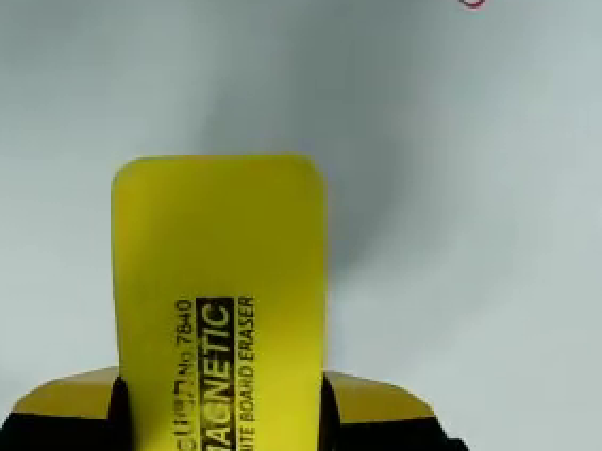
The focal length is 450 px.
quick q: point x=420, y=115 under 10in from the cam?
yes
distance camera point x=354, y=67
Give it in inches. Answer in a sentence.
The camera is separated from point x=354, y=67 by 7.3in.
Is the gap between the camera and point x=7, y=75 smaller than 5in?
no
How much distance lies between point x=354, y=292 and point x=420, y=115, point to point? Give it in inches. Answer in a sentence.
Measured point to point, point x=354, y=292 and point x=420, y=115 are 3.2in apart.
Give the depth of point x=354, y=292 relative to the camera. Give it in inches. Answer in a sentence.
The z-distance from the camera to point x=354, y=292 is 7.3in.
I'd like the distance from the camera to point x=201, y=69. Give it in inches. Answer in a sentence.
Measured from the camera, point x=201, y=69 is 7.1in away.
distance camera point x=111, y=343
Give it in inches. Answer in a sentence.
The camera is separated from point x=111, y=343 by 7.0in.
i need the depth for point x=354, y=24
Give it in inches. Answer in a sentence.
The distance between the lens and point x=354, y=24 is 7.3in.
